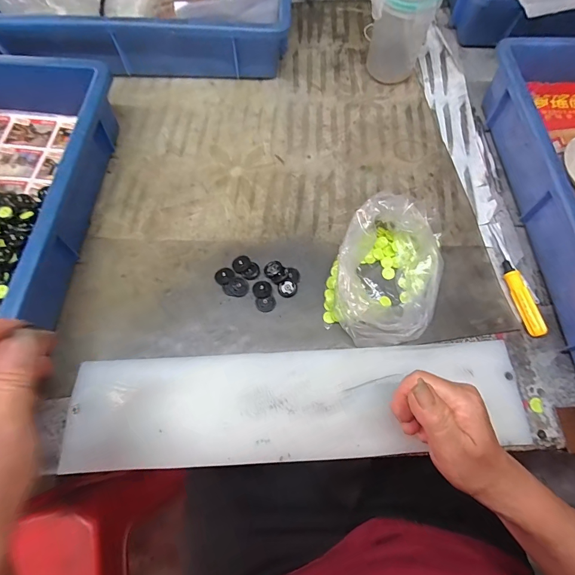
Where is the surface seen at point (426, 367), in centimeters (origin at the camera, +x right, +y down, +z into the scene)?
(12.9, 7.4, 32.6)

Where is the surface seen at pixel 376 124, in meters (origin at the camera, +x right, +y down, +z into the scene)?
(0.117, -0.215, 0.462)

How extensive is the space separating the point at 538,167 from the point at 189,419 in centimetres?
42.4

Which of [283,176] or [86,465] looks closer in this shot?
[86,465]

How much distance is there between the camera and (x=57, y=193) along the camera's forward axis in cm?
31.9

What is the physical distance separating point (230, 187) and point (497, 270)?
12.43 inches

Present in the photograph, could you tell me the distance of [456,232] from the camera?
0.398m

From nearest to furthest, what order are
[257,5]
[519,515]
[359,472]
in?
1. [519,515]
2. [359,472]
3. [257,5]

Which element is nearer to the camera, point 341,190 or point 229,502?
point 229,502

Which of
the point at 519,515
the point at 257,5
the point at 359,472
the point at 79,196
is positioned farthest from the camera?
the point at 257,5

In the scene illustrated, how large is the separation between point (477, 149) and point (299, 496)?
0.471 m

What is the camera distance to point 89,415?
308 mm

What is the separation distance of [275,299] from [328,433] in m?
0.138

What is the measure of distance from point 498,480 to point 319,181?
0.338 meters

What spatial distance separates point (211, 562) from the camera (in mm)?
338

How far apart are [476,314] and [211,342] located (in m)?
0.270

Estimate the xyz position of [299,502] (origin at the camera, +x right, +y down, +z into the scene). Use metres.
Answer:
(0.013, 0.235, 0.384)

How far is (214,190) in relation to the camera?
419 millimetres

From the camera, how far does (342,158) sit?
1.443 feet

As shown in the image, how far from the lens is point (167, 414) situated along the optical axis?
31.0cm

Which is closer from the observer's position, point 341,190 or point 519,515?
point 519,515

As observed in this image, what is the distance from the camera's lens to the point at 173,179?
1.395 feet

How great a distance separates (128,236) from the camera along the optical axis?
389 millimetres
